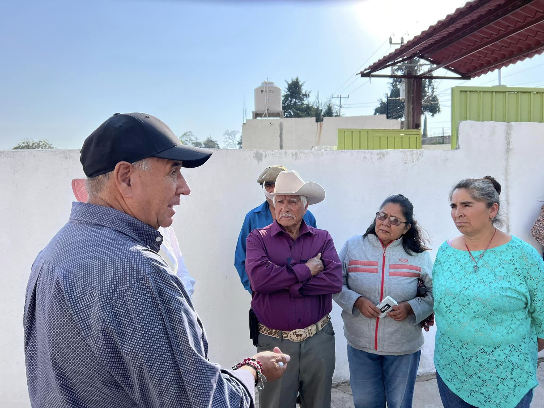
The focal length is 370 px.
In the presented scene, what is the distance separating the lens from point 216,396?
0.97 meters

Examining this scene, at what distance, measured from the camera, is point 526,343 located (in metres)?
1.99

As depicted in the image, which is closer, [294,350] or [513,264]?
[513,264]

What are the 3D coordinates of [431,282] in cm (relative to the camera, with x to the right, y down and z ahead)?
(110, 54, 255)

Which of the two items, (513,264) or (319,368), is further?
(319,368)

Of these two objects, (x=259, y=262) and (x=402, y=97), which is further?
(x=402, y=97)

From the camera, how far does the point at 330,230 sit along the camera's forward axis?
11.4ft

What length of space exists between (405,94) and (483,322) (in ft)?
18.3

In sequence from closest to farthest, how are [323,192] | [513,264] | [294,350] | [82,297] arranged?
[82,297], [513,264], [294,350], [323,192]

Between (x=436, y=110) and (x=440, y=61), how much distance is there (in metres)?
26.8

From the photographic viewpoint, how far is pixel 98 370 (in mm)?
897

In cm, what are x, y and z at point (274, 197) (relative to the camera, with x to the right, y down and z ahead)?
(2, -5, 266)

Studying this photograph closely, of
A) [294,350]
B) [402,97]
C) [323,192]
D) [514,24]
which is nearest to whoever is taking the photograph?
[294,350]

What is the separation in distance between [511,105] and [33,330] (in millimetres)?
4555

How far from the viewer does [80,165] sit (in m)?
3.09

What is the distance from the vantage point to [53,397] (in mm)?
936

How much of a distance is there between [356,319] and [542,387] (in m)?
2.15

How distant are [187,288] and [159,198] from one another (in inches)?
53.2

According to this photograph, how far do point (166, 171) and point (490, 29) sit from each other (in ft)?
16.4

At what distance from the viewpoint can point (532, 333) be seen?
2.04 metres

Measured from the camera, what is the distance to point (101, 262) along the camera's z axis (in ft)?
3.00

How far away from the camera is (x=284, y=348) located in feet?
7.82

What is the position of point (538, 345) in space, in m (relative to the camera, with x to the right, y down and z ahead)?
(1.49, 0.79, 2.07)
